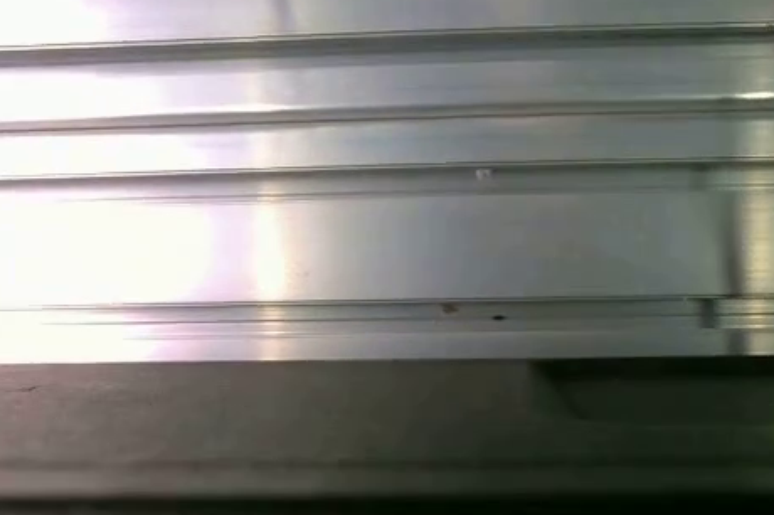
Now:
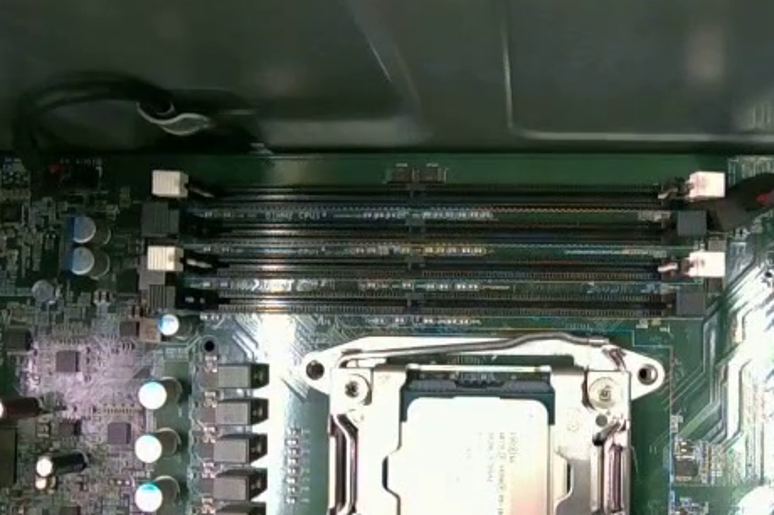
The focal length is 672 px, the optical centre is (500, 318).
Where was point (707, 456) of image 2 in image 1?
out of view
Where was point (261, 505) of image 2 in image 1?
out of view
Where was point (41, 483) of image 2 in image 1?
out of view
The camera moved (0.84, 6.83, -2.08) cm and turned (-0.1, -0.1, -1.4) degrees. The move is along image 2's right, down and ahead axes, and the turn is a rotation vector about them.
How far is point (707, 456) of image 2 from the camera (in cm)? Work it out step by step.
Match in image 1: out of view, so can't triangulate
Depth by eye ≈ 18.7 cm
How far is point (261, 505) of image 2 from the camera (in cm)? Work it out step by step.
Match in image 1: out of view, so can't triangulate
Depth by eye ≈ 19.2 cm
